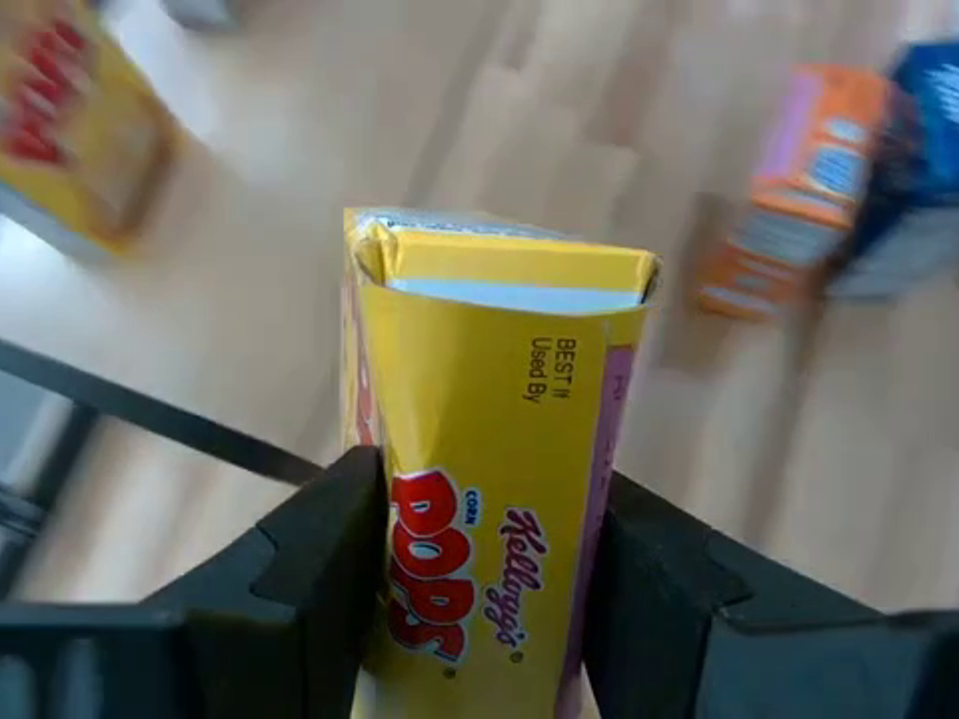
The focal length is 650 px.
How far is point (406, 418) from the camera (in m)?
0.075
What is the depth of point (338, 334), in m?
0.259
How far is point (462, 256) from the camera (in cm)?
7.6
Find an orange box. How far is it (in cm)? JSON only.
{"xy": [810, 182], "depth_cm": 26.2}
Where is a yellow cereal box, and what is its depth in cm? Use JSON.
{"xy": [494, 308], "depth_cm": 7.0}
